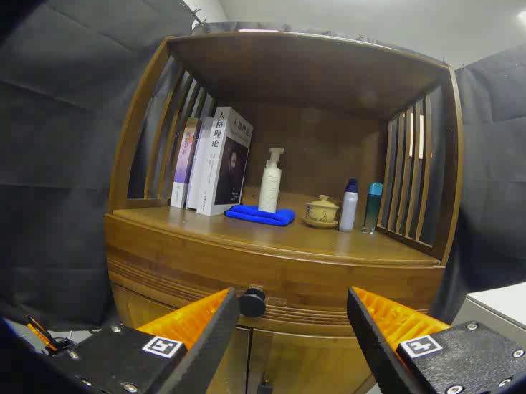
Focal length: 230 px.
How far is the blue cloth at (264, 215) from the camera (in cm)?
50.4
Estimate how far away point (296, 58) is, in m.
0.386
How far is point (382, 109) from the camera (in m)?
0.567
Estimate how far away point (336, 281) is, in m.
0.270
